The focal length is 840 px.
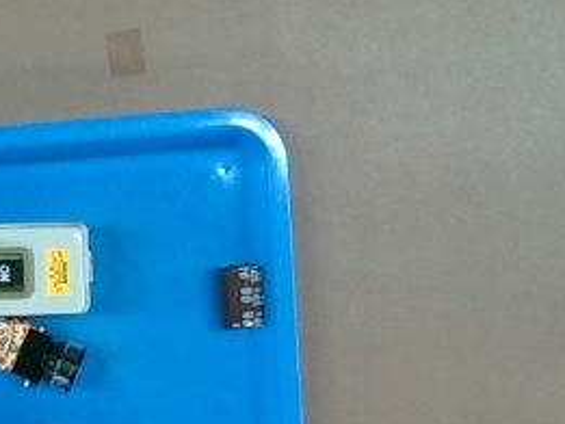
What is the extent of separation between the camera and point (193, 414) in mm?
591

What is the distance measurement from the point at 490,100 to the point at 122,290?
287 millimetres

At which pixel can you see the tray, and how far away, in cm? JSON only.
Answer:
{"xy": [98, 143], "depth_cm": 56.2}

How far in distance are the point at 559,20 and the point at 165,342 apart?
350mm

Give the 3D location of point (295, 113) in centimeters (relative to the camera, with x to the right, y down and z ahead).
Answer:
(0.7, -6.6, 60.2)

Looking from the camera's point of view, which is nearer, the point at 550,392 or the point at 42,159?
the point at 42,159

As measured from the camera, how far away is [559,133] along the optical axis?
636 mm

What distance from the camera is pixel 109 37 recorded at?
579mm

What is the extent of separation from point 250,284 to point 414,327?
129 millimetres

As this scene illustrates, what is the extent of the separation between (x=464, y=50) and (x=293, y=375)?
25.2 centimetres

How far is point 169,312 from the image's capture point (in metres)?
0.587

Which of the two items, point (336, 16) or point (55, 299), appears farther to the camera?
point (336, 16)

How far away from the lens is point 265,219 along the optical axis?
1.913ft

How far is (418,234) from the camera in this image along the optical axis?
619 mm

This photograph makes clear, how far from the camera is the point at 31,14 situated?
1.868 ft

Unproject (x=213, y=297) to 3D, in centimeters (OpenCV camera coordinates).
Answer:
(-4.9, 6.1, 59.2)

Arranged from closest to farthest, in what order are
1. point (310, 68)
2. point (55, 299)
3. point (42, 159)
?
point (55, 299)
point (42, 159)
point (310, 68)

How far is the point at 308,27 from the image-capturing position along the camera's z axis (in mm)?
603
